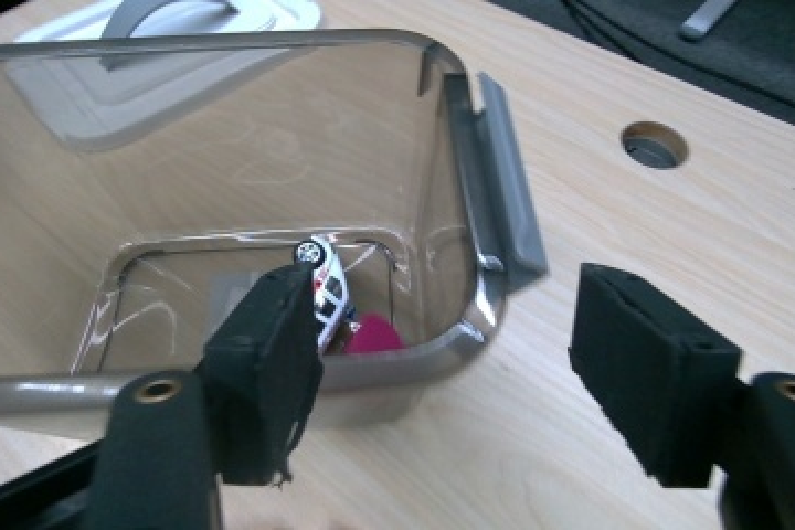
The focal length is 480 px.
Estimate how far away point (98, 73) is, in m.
0.22
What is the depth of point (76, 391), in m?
0.13
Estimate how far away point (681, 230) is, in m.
0.32
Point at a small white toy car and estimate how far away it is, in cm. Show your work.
Location: (314, 250)
Edge pixels: (311, 238), (336, 330)
Apparent span = sqrt((336 - 311)^2 + (330 - 238)^2) = 95 px
True span: about 5.0 cm
Distance = focal length * true span / apparent span = 480 * 5.0 / 95 = 25.3 cm
